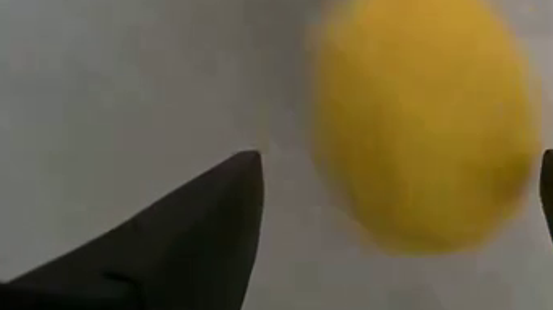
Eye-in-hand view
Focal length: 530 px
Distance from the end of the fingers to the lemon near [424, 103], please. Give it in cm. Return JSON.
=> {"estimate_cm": 2}
